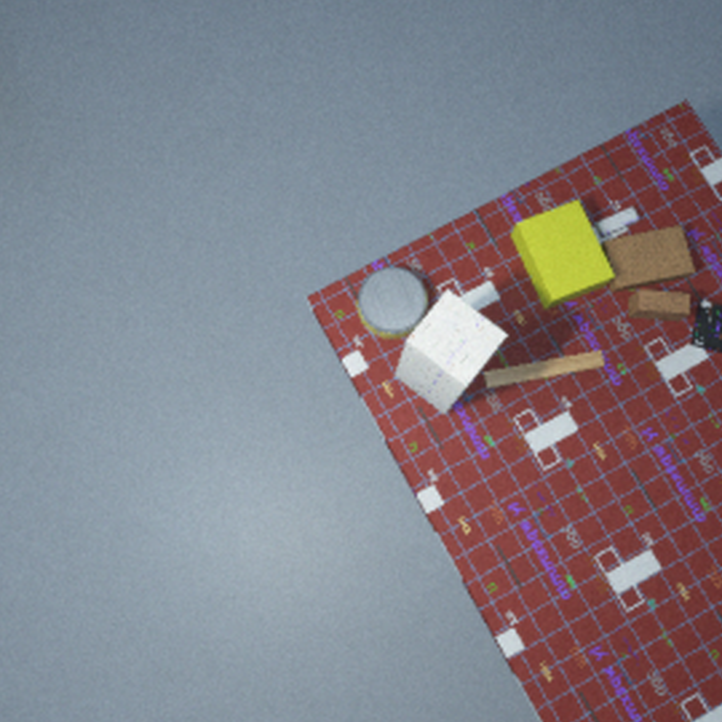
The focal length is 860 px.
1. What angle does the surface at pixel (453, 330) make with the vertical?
90 degrees.
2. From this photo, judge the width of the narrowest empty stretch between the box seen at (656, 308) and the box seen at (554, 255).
33 mm.
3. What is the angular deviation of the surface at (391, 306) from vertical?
90 degrees.
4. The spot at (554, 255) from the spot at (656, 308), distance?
138 mm.
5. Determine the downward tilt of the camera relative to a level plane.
78 degrees.
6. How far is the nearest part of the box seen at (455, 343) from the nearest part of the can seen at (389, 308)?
15 mm.
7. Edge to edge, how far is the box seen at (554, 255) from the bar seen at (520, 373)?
65 mm.
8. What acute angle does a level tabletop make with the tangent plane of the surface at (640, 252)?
0 degrees.
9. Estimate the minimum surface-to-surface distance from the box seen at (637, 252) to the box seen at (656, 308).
11 mm.
